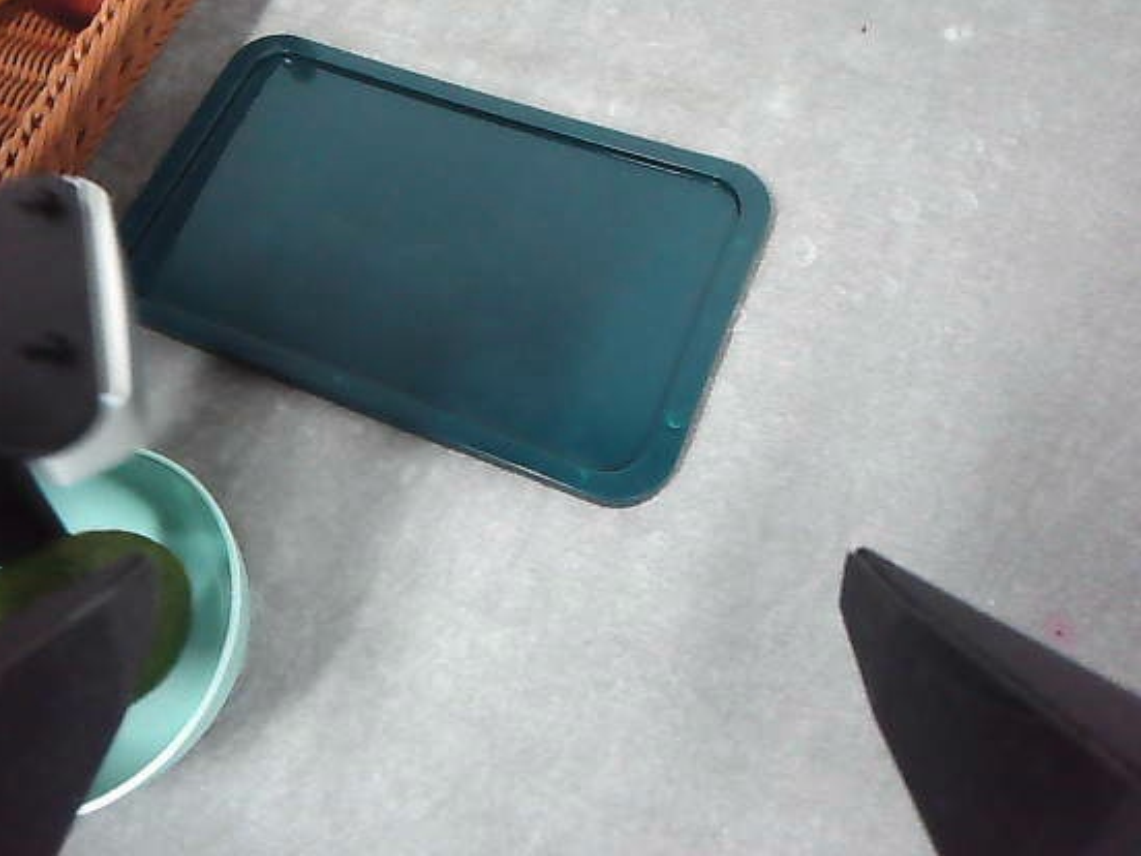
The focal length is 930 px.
Physically, the dark green tray seen at column 439, row 255 is about 0.275 m in length.
The camera depth at the dark green tray seen at column 439, row 255 is 0.411 m.
